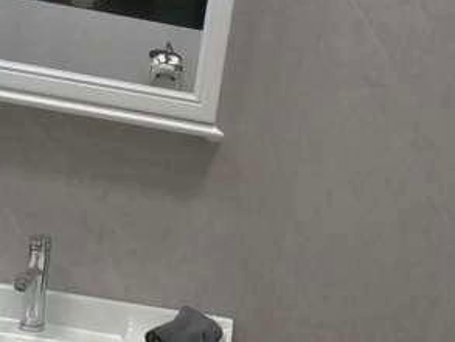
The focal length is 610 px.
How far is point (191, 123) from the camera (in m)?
1.077
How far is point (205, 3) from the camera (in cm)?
109.1
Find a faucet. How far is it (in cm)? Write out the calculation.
Pixel: (31, 282)
Endpoints: (27, 330), (35, 235)
Size in the image = √((35 - 27)² + (330 - 235)²) = 95 px
True size ≈ 18.2 cm
Distance = focal length · true size / size in the image = 610 · 18.2 / 95 = 116.9 cm
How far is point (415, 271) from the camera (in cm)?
123.0
